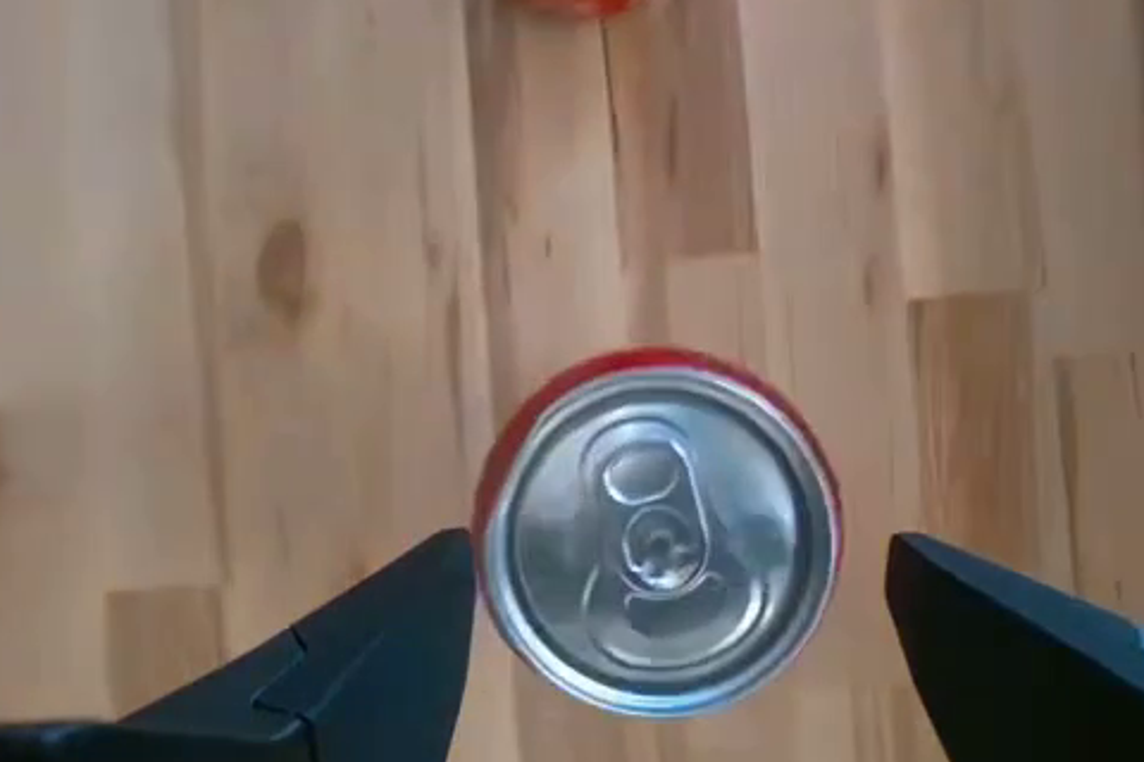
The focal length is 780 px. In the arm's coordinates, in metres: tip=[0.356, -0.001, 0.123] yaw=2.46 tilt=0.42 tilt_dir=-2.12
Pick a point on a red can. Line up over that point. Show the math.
Red can: pixel (656, 536)
Going straight down, the gripper lands at: (699, 556)
Offset right in the picture ≈ -0.007 m
Offset up in the picture ≈ 0.004 m
Picture right, in the arm's axes = (cos(yaw), sin(yaw)) = (cos(2.46), sin(2.46)) = (-0.777, 0.630)
Picture up, in the arm's axes = (-sin(yaw), cos(yaw)) = (-0.630, -0.777)
Move = offset right × picture right + offset up × picture up = -0.007 × (-0.777, 0.630) + 0.004 × (-0.630, -0.777) = (0.003, -0.008) m
Goal = tip + move = (0.356, -0.001) + (0.003, -0.008) = (0.359, -0.009) m
Length of the move = √(0.003² + (-0.008)²) = 0.009 m
Lined up before the move (within 0.02 m)? 0.009 < 0.02, so yes
